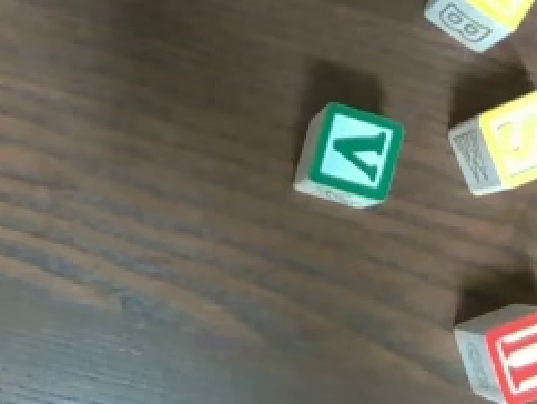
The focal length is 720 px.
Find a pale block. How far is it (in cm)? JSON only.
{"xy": [351, 152], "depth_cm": 26.1}
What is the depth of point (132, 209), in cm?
28.6
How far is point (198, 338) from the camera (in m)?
0.29
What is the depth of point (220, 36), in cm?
28.8
